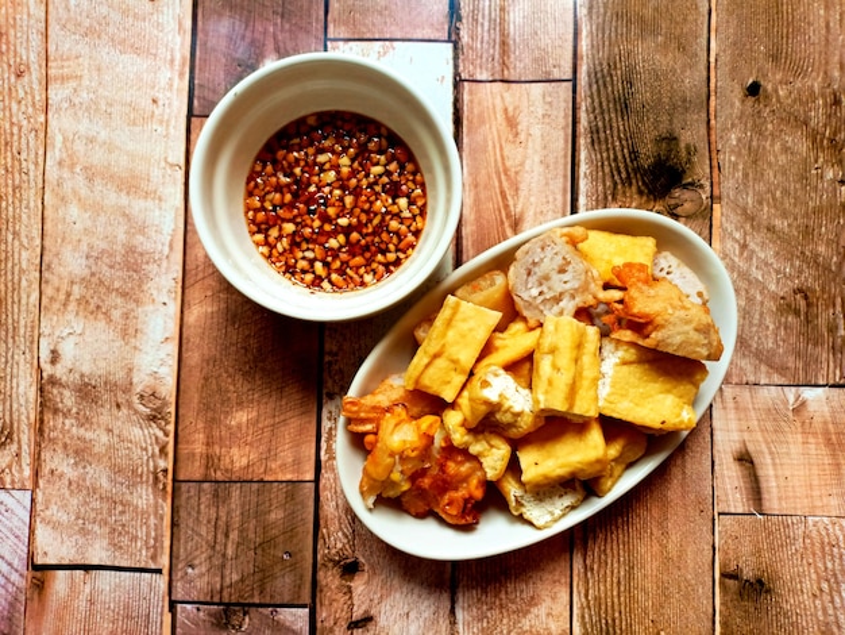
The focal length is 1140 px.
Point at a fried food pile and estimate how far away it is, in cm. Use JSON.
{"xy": [540, 381], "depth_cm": 46.3}
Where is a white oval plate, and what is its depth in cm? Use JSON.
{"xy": [497, 512], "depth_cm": 50.1}
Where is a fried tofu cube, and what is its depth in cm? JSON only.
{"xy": [648, 387], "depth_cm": 47.4}
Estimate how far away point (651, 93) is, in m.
0.526
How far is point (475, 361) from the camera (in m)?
0.479
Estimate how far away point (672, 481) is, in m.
0.524
